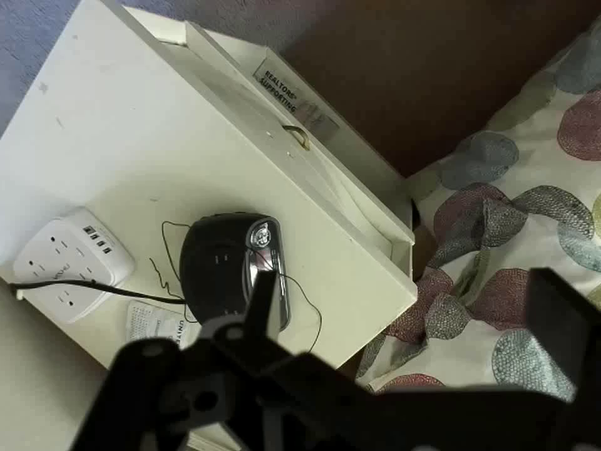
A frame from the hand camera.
Q1. Of point (554, 292) and the white power block at (71, 256), which has the smaller depth?
A. the white power block at (71, 256)
B. point (554, 292)
A1. B. point (554, 292)

Q2. How far back from the lens is the printed packet at (156, 322)?
A. 100.7 cm
B. 179.8 cm
C. 56.4 cm
A2. C. 56.4 cm

Q3. I need to know: is the small handle at (301, 137) over 100 cm from the camera?
A. Yes
B. No
A3. B. No

Q4. What's the distance between the small handle at (301, 137) and the white power block at (71, 256)?
A. 48.6 cm
B. 20.2 cm
C. 75.4 cm
D. 31.3 cm
A4. D. 31.3 cm

Q5. Taking point (133, 21) as the reference, how far behind it is point (35, 408) in depth?
A. 4.2 cm
B. 2.4 cm
C. 7.3 cm
A5. C. 7.3 cm

Q6. From the camera, how far is point (278, 31)?
A. 200.1 cm
B. 371.7 cm
C. 690.4 cm
D. 107.8 cm
A6. D. 107.8 cm

